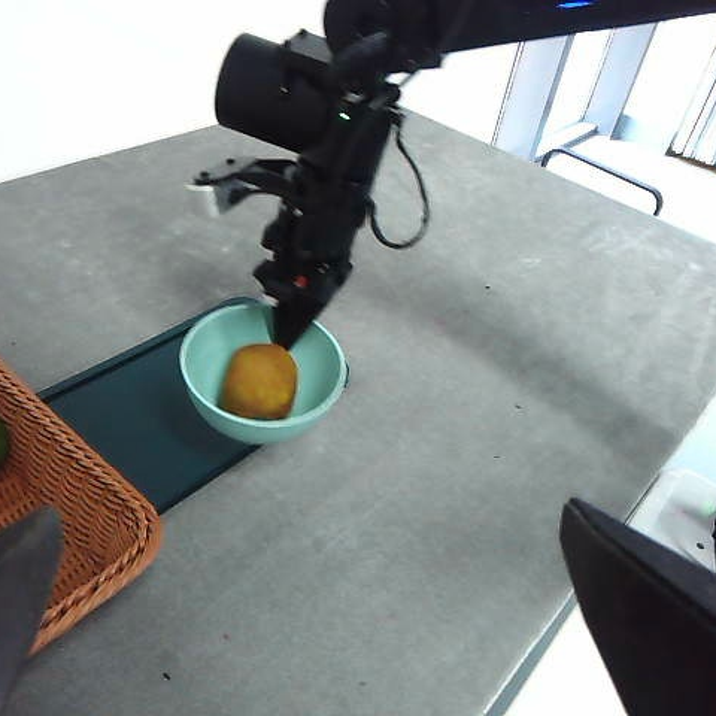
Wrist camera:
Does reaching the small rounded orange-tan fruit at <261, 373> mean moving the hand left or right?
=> Left.
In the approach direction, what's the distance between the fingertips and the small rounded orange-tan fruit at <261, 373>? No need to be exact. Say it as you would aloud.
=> Four hundred one millimetres.
